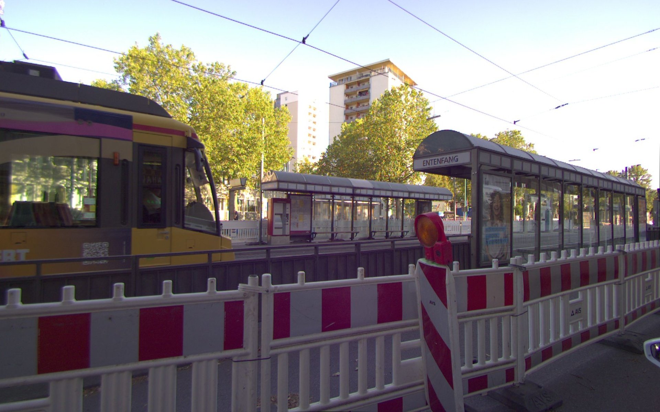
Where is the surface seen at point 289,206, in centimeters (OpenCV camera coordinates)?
(-197, -7, 1570)

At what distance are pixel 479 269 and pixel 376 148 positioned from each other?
37.1 meters

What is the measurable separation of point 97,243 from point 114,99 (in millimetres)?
2143

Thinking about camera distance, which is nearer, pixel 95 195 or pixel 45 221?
pixel 45 221

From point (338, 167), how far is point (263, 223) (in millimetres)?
40256

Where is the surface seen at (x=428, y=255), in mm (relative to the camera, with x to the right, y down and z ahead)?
(1669, 793, 5902)

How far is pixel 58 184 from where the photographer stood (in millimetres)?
4658

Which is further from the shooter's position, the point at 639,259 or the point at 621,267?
the point at 639,259

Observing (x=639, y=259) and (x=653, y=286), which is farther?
(x=653, y=286)

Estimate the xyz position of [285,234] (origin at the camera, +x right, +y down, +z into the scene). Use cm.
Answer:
(-208, 112, 1501)

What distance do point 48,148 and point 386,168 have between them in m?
42.9

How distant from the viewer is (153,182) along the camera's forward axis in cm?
723

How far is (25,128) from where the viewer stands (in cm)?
446

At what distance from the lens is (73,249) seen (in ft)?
15.6

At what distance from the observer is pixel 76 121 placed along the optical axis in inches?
190

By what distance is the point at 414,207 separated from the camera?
2109 cm

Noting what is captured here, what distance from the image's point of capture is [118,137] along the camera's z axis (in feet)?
16.8

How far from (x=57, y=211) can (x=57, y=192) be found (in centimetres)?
25

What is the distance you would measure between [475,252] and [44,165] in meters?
7.11

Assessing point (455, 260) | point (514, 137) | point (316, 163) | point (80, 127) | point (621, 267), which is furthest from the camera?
point (514, 137)

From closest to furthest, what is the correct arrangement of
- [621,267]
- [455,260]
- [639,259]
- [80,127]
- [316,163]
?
[621,267], [639,259], [80,127], [455,260], [316,163]

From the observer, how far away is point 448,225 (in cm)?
2375

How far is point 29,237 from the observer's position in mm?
4494
